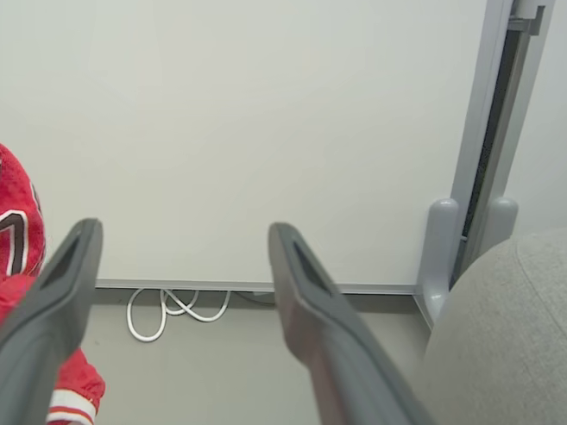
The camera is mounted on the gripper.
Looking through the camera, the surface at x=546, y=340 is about 32.6 cm away.
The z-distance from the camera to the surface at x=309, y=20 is 55.7 cm.
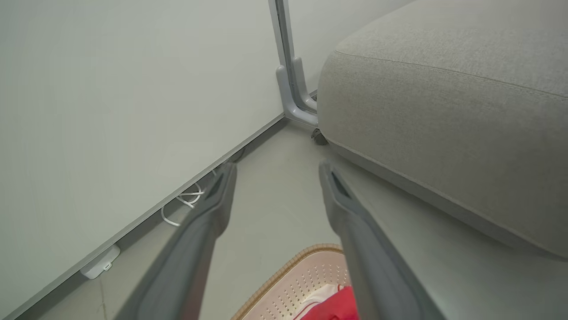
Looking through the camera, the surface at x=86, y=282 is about 53.7 cm away.
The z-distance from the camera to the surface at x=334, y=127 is 53.7 cm.
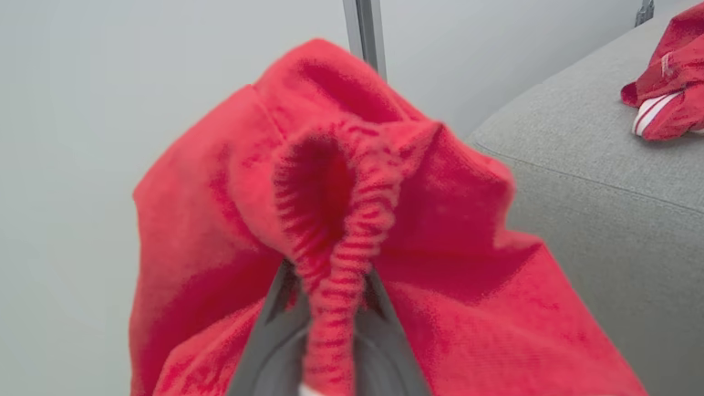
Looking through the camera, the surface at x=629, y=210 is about 39.9 cm away.
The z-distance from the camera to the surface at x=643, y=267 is 39.1 cm.
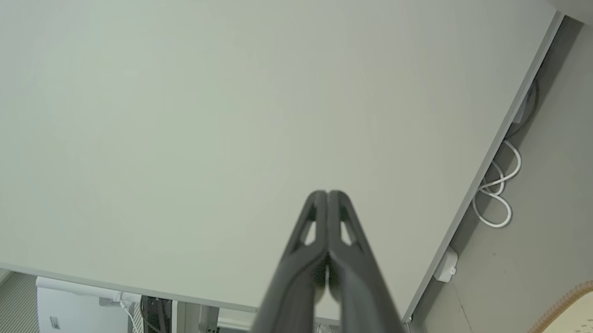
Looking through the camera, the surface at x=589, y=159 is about 54.5 cm away.
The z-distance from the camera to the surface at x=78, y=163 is 78.5 cm.
